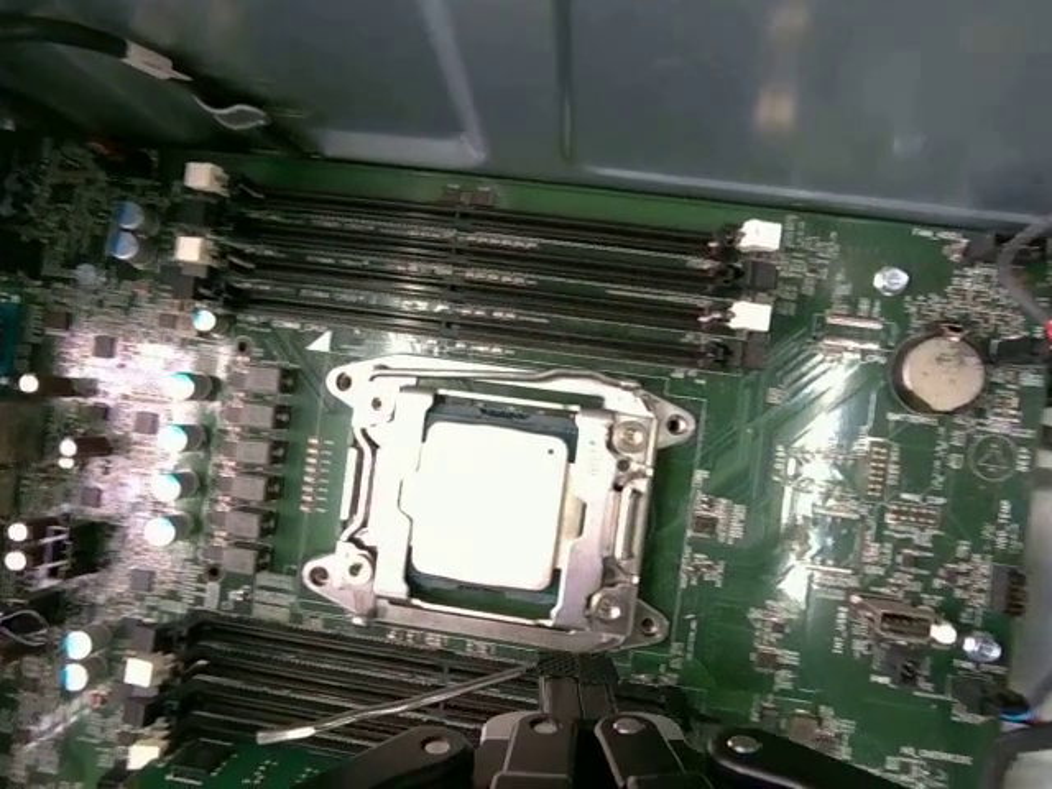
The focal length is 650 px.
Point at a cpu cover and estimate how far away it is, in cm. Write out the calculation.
Pixel: (382, 495)
Opposite edges: (349, 483), (644, 521)
Apparent size = √((644 - 349)² + (521 - 483)²) = 297 px
Real size ≈ 8.1 cm
Distance from the camera = focal length · real size / apparent size = 650 · 8.1 / 297 = 17.7 cm
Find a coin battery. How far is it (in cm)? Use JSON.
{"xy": [941, 367], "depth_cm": 16.8}
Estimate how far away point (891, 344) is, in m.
0.175
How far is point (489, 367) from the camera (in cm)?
18.2
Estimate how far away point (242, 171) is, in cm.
19.0
